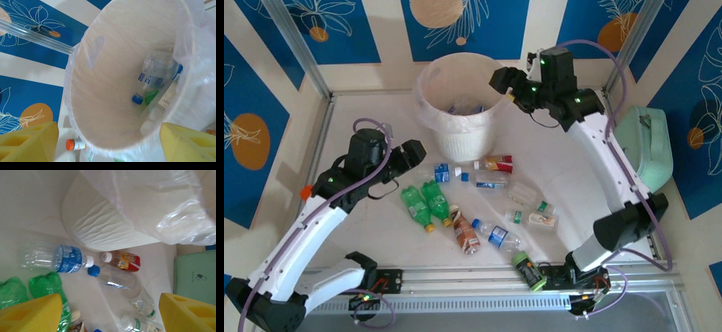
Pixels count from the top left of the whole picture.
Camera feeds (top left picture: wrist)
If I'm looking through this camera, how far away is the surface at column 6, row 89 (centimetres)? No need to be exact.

Around 61 centimetres.

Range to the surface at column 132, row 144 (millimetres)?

Its depth is about 149 millimetres.

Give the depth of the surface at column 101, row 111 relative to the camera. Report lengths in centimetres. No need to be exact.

32 centimetres, roughly.

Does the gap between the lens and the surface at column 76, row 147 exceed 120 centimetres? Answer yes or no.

No

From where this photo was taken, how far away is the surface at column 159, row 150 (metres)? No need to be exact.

0.13 metres from the camera.

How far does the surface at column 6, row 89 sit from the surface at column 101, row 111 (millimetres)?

543 millimetres or so.

